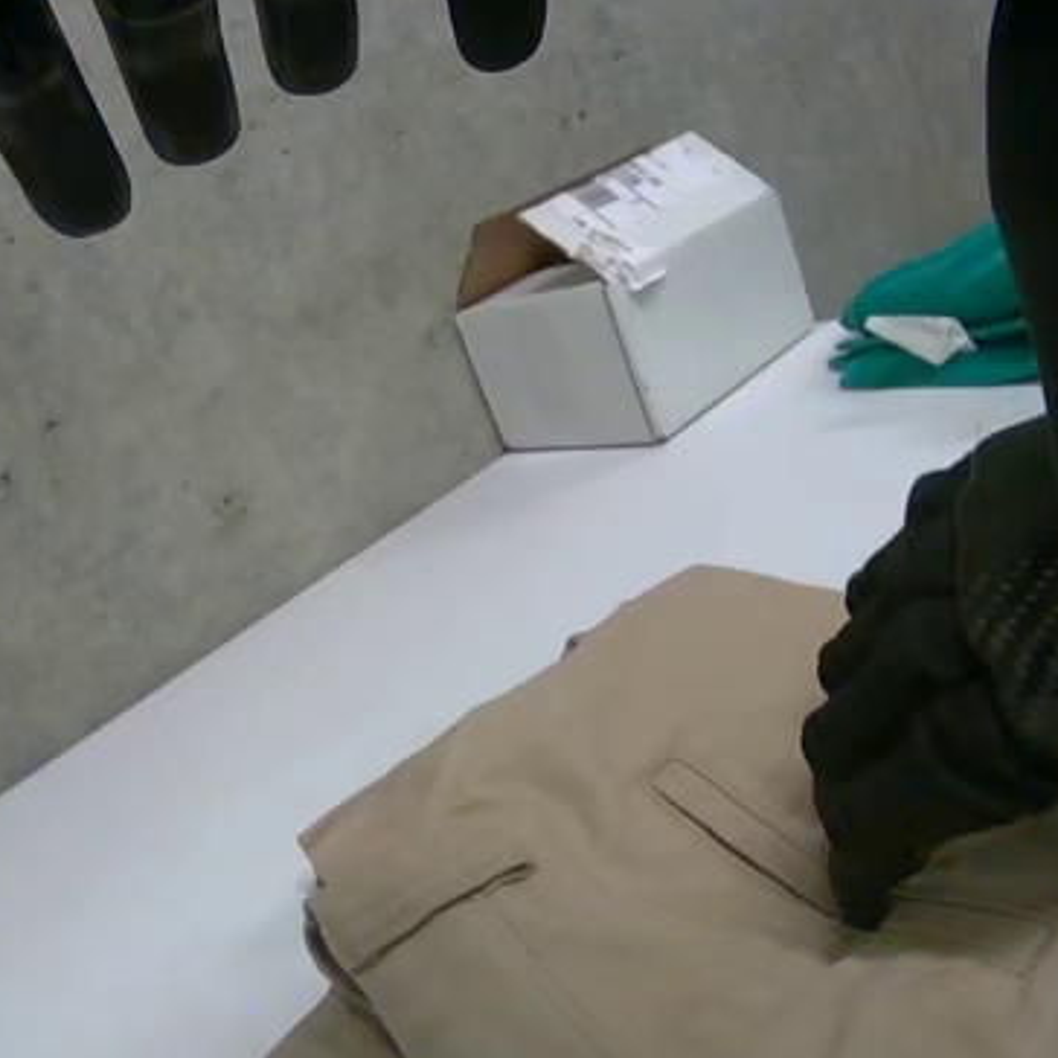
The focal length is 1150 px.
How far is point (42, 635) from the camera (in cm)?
64.3
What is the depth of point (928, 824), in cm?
22.2
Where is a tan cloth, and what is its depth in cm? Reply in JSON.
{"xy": [574, 902], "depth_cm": 27.2}
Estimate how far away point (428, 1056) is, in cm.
23.9
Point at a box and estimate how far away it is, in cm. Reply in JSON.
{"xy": [626, 297], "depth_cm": 73.0}
